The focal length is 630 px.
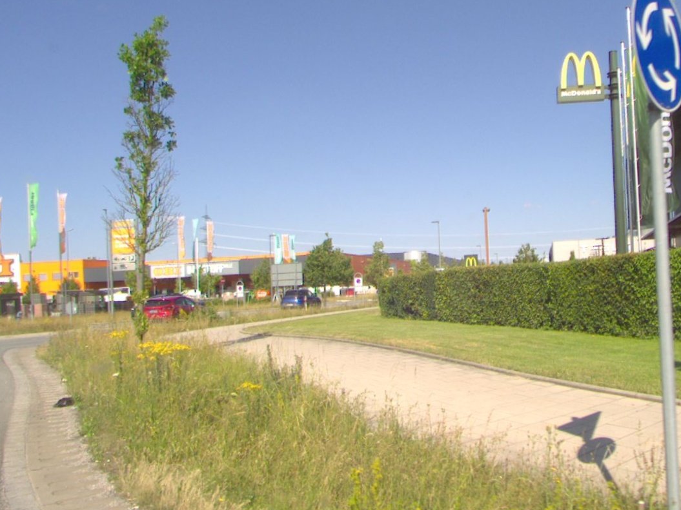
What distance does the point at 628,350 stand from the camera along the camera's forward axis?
10382mm

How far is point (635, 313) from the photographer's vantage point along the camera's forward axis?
11.9m

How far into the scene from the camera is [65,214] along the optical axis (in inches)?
1991

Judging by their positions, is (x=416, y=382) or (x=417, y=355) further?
(x=417, y=355)

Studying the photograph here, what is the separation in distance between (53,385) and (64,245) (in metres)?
43.6

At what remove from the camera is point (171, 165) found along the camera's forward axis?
12837 millimetres

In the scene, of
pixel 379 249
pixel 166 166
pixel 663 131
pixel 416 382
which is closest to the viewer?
pixel 416 382

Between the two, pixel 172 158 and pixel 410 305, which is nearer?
pixel 172 158

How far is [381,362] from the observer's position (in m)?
10.7

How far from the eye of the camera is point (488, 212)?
130ft

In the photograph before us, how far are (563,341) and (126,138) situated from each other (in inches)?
365

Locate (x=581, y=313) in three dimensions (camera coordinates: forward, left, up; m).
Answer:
(13.34, -5.29, -1.24)

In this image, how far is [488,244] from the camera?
39.1 m

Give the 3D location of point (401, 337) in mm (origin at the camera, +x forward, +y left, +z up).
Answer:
(13945, -1375, -1767)

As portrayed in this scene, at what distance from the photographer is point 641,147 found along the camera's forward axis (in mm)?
20712

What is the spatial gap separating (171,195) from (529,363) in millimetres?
7581

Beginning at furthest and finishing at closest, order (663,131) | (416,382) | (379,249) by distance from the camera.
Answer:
(379,249)
(663,131)
(416,382)

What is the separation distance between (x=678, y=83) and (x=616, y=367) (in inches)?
246

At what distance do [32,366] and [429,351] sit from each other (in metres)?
7.71

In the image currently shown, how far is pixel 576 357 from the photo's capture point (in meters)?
9.81

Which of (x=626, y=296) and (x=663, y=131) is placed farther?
(x=663, y=131)

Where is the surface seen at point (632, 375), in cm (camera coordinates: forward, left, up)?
(776, -377, -150)

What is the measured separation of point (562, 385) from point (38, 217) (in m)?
46.7
